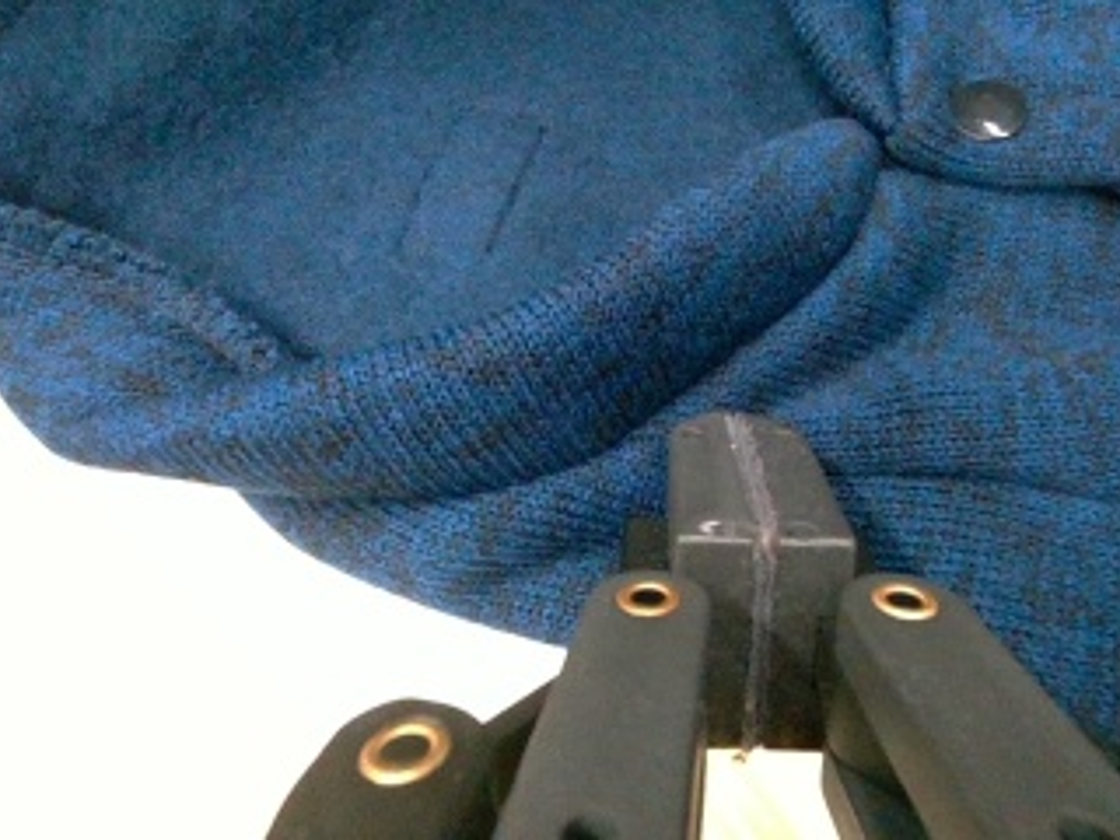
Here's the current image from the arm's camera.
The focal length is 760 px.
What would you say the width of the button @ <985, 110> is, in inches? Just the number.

0.5

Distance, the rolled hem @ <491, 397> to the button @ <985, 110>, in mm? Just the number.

103

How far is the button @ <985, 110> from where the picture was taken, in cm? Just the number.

13.6

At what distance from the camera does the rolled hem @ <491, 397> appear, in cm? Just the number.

10.1

